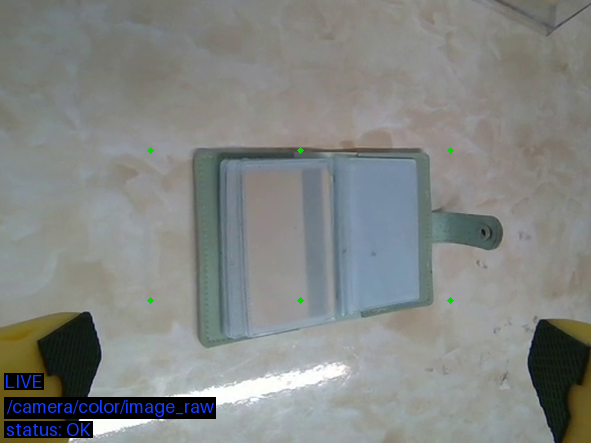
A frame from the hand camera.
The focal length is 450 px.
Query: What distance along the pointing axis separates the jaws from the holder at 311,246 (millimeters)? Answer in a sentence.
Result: Only counting the approach direction, the holder at 311,246 is forward of the fingertip plane by 146 millimeters.
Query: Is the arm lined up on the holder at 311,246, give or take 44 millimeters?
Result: nope
